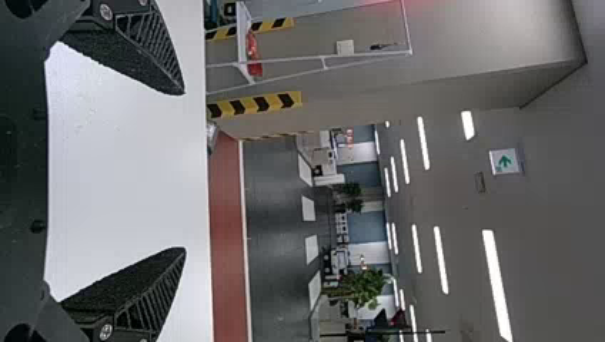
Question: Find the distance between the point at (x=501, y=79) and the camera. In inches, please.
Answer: 86.0 inches

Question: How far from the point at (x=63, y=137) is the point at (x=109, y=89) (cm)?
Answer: 10.0 centimetres

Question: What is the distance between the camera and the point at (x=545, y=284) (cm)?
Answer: 270.1 centimetres

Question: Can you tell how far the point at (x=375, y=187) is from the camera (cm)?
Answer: 1070.0 centimetres

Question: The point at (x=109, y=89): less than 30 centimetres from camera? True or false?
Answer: false

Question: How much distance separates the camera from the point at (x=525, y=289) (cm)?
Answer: 303.3 centimetres

